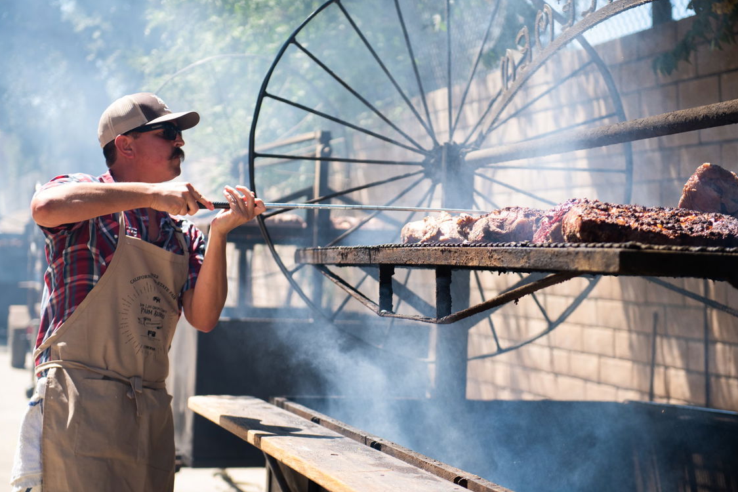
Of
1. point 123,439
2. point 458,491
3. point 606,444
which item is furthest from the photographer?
point 606,444

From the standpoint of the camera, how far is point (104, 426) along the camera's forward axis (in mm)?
2101

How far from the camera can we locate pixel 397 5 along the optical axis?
11.8ft

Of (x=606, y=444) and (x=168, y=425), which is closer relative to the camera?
(x=168, y=425)

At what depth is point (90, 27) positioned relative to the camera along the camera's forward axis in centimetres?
1351

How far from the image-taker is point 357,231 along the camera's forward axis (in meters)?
4.85

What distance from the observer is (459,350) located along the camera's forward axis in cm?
339

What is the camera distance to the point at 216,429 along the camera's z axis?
478cm

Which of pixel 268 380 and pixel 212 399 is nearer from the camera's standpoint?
pixel 212 399

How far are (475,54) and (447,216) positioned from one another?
422 centimetres

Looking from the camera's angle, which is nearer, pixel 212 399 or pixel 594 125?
pixel 212 399

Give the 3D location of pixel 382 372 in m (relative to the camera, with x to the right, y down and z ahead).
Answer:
(0.09, 0.84, 4.52)

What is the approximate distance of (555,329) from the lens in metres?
4.78

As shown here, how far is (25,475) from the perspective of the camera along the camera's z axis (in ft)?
6.60

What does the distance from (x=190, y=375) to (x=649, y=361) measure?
3.06m

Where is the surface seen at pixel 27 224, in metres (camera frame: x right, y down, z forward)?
(-6.71, -0.42, 13.37)

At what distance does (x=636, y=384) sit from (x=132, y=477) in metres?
3.05

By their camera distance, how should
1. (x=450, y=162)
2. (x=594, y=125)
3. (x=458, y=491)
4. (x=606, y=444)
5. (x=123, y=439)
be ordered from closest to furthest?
(x=458, y=491), (x=123, y=439), (x=606, y=444), (x=450, y=162), (x=594, y=125)

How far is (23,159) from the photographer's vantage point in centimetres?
1883

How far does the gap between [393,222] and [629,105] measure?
181 cm

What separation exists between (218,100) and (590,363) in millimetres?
6691

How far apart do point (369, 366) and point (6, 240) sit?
14.6 meters

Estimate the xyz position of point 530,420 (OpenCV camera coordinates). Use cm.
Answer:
(75, 82, 319)
